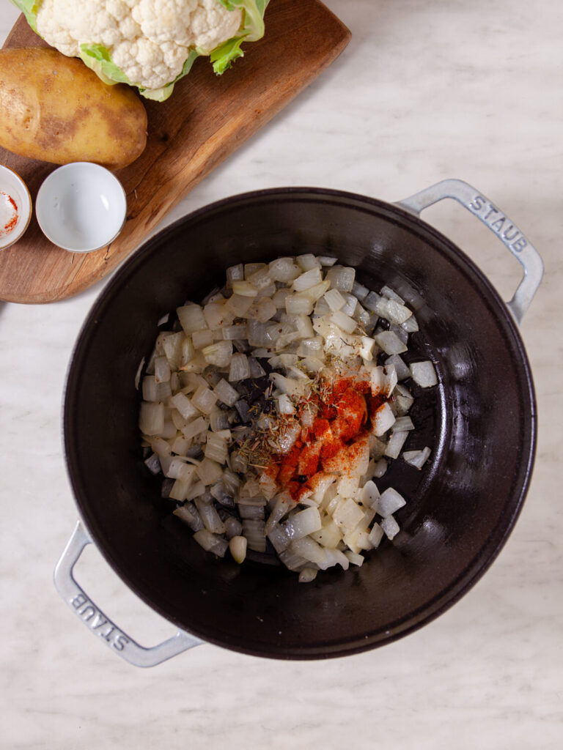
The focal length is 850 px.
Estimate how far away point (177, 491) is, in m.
0.518
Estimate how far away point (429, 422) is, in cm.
54.1
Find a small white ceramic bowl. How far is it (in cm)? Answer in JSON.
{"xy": [81, 207], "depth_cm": 50.5}
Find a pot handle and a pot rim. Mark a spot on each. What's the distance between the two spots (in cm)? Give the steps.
Pot handle: at (105, 622), depth ≈ 44.5 cm
Pot rim: at (490, 542), depth ≈ 46.8 cm
Offset in the image plane ≈ 21.1 cm
Depth offset = 46.8 - 44.5 = 2.3 cm
Distance = √(offset in the image plane² + depth offset²) = √(21.1² + 2.3²) = 21.2 cm
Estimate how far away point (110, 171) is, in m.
0.499
